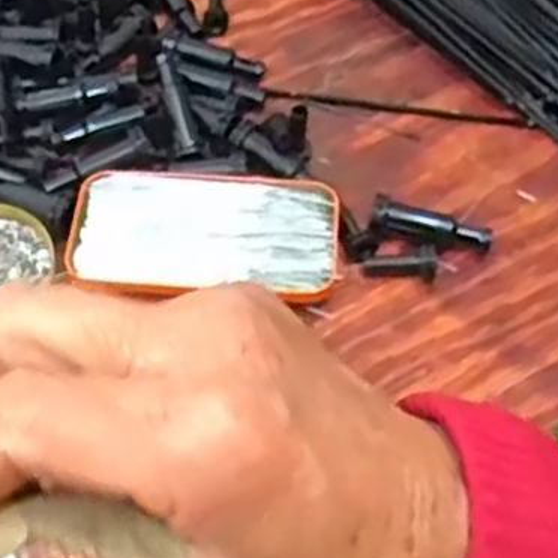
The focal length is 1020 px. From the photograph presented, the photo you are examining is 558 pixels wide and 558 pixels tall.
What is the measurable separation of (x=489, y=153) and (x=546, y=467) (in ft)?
1.26

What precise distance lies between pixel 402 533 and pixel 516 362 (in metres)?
0.32

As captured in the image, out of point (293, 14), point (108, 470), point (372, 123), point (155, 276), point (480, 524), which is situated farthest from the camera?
point (293, 14)

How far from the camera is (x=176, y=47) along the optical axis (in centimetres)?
64.0

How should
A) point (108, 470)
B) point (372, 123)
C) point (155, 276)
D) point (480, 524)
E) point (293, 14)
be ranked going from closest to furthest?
point (108, 470) < point (480, 524) < point (155, 276) < point (372, 123) < point (293, 14)

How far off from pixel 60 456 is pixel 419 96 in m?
0.49

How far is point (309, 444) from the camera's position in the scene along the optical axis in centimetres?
21.7

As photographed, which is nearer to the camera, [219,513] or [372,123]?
[219,513]

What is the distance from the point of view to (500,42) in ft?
2.16

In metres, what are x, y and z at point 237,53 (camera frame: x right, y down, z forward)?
(-0.027, -0.148, 0.664)

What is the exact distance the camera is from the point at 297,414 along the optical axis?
0.22 meters

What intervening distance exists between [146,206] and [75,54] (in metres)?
0.15

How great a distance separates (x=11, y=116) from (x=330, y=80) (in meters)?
0.20

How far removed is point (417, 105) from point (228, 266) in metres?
0.18

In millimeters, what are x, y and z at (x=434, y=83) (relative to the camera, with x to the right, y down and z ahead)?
(99, -125, 658)

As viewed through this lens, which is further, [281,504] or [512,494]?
[512,494]

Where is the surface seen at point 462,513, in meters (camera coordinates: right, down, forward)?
(0.042, 0.054, 0.241)

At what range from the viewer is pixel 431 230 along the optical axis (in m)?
0.56

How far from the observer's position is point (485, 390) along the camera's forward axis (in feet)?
1.75

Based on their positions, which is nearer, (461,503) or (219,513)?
(219,513)

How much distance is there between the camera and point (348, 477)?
222mm

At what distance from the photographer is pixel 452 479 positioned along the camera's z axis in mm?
245

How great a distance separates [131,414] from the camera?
207mm
